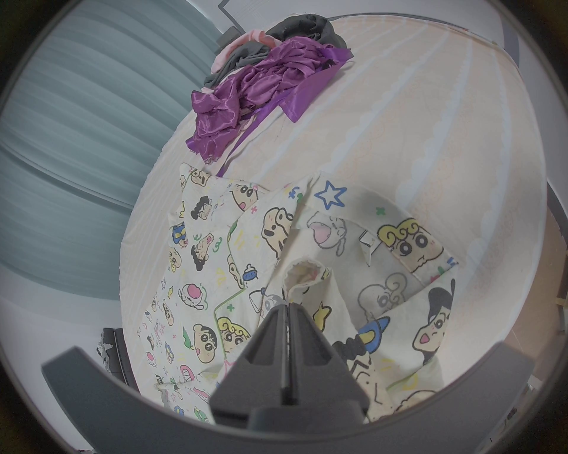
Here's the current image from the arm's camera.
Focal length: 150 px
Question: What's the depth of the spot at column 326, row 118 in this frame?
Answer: 6.7 inches

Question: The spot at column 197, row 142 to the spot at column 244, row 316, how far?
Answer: 14.4 inches

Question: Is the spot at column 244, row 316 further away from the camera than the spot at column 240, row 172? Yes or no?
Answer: no

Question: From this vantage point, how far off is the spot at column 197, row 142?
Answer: 11.8 inches

